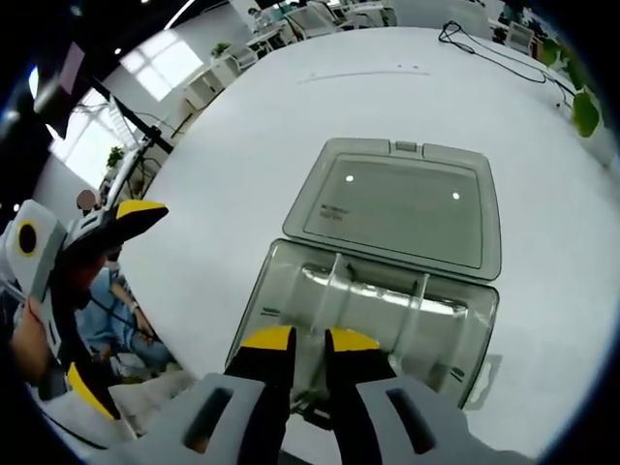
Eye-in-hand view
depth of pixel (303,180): 227 mm
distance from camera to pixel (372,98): 249 mm
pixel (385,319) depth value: 138 mm
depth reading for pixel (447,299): 121 mm
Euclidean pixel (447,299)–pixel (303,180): 187 mm
